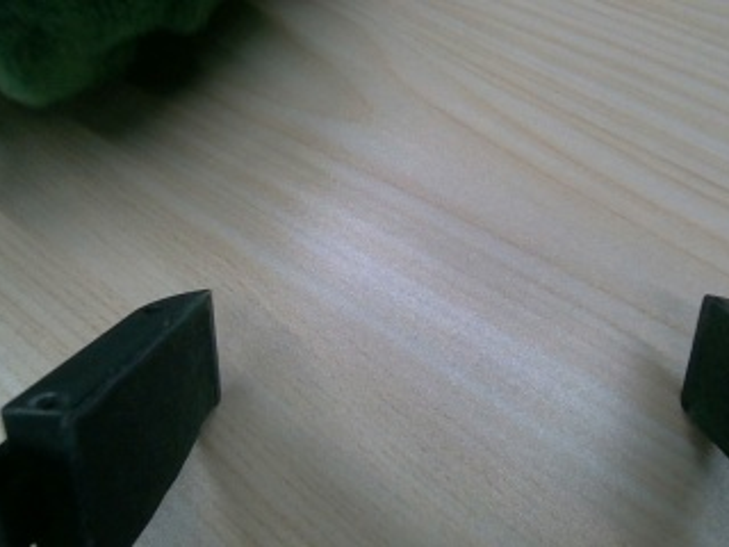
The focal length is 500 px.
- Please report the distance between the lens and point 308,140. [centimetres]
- Depth: 12.9 cm.
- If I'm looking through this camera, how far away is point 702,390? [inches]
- That's 3.0 in.
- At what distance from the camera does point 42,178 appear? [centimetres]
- I'd say 12.9 cm.
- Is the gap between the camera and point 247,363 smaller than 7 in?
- Yep
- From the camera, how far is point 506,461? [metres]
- It's 0.090 m away.
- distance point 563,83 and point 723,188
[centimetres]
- 5.0 cm or so.
